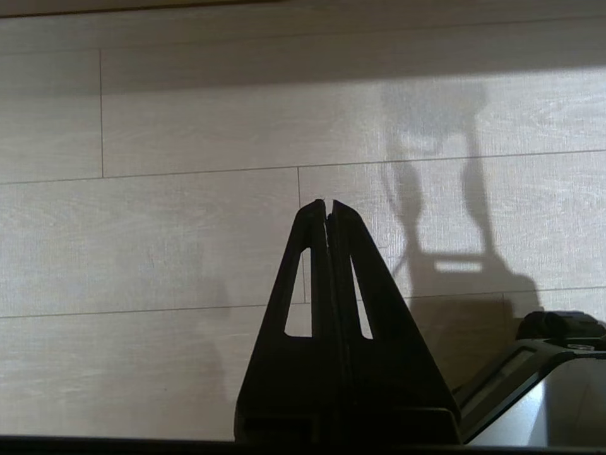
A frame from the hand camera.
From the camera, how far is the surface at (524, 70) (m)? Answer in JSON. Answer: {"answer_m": 0.605}
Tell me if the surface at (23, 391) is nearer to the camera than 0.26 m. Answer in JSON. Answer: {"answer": false}
